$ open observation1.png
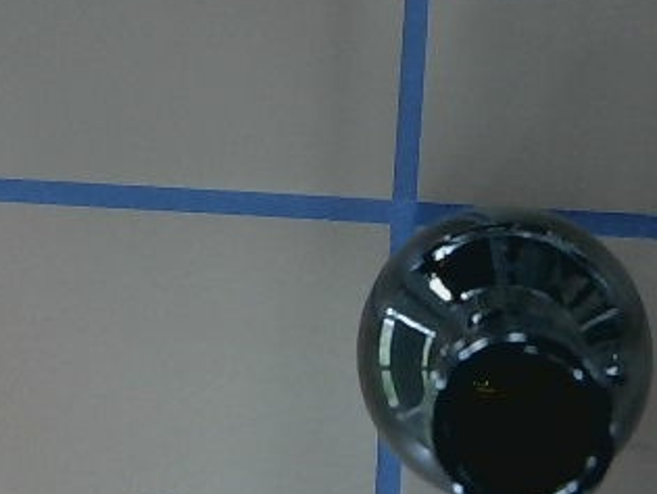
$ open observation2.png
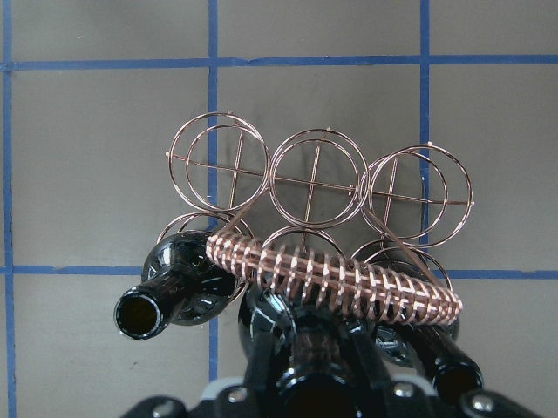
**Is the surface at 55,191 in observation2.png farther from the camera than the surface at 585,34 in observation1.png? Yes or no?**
yes

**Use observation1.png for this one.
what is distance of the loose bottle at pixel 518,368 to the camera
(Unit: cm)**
13.6

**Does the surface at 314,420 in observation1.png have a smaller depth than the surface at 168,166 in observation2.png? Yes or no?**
yes

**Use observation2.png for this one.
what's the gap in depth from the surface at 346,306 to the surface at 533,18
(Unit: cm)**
29.7

